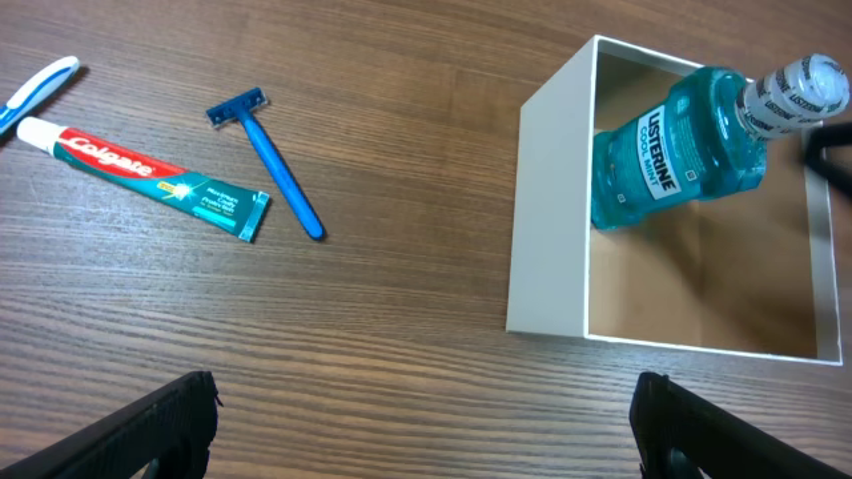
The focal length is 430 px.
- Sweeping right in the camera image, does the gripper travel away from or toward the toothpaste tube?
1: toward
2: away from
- 2
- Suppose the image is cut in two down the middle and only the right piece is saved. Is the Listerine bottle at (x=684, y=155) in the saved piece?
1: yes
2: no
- 1
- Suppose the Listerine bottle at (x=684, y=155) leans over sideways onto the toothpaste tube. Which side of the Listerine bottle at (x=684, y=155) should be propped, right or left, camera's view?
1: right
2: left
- 2
